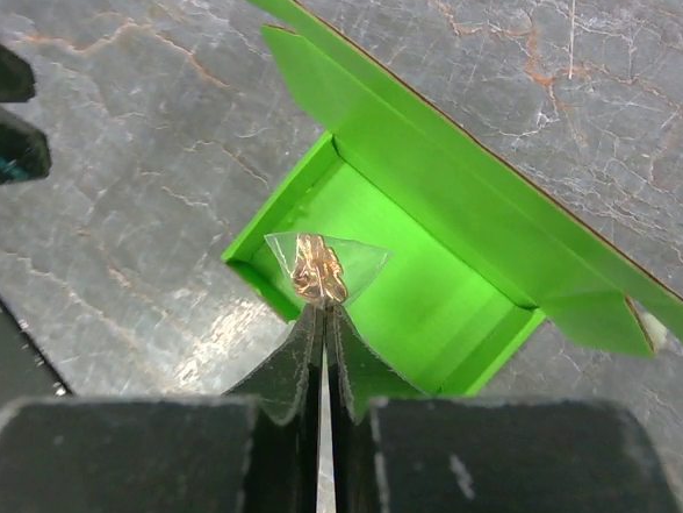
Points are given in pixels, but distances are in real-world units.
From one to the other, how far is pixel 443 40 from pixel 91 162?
211 mm

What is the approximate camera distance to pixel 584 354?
214 mm

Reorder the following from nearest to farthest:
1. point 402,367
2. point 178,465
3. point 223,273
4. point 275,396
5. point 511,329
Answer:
point 178,465 < point 275,396 < point 511,329 < point 402,367 < point 223,273

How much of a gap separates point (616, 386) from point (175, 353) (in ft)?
0.720

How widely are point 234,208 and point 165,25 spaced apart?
0.122 meters

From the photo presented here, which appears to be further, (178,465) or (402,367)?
(402,367)

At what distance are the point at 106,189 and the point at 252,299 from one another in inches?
4.38

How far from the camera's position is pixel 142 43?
26.7 cm

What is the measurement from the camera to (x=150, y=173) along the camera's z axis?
25.7 centimetres

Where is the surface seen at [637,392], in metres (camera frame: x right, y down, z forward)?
(0.135, 0.062, 0.209)

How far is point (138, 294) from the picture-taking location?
25.0 cm

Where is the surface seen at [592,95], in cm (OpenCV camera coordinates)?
(12.4, -7.9, 22.5)

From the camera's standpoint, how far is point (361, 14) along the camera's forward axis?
0.812 ft

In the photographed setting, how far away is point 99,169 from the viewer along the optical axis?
262 millimetres

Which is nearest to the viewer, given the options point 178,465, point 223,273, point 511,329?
point 178,465

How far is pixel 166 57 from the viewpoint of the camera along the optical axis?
0.263 meters

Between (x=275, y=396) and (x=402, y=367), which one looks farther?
(x=402, y=367)

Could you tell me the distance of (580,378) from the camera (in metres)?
0.213

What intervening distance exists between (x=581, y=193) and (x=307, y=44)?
15.7cm

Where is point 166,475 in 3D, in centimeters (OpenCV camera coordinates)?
(-1.2, 1.5, 3.0)

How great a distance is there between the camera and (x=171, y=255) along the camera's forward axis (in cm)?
25.0

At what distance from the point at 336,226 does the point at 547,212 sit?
13.9cm

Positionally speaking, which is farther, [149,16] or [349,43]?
[149,16]
